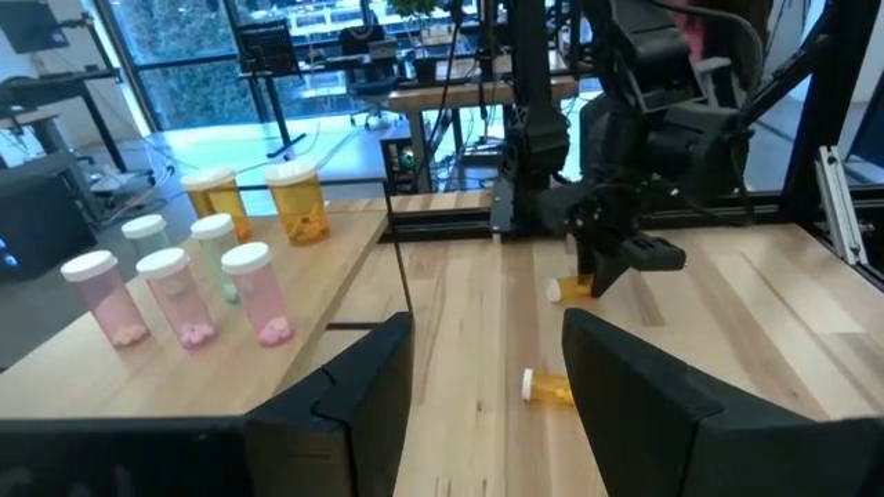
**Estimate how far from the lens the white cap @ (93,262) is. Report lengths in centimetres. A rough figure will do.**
27 centimetres

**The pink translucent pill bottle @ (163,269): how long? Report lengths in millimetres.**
64 millimetres

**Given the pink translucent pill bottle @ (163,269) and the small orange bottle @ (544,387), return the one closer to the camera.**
the pink translucent pill bottle

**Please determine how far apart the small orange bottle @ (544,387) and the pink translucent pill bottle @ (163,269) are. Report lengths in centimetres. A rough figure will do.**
30 centimetres

